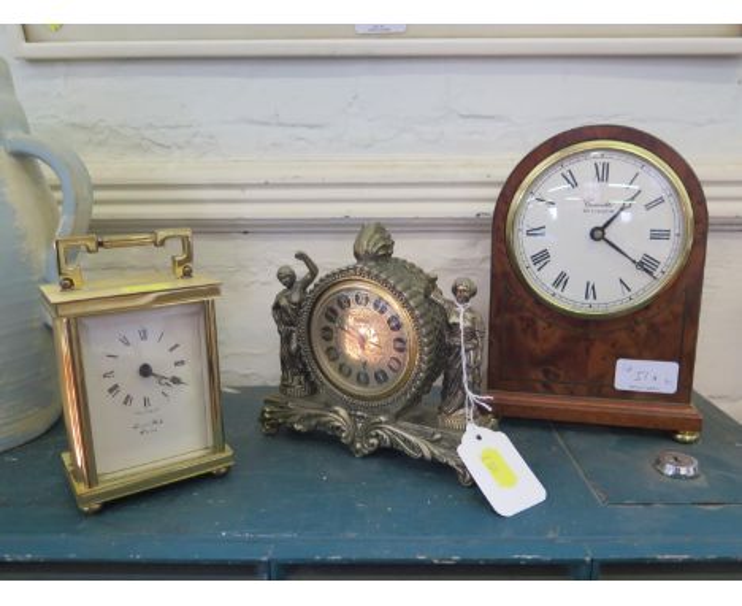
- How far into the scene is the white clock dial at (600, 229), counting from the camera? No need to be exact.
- around 21 inches
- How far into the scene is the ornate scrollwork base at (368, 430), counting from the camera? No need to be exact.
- around 21 inches
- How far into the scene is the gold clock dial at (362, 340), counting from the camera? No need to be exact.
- around 20 inches
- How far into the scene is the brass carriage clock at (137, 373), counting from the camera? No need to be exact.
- around 19 inches
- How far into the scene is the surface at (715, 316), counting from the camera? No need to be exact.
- around 25 inches
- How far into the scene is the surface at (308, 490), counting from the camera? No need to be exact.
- around 19 inches
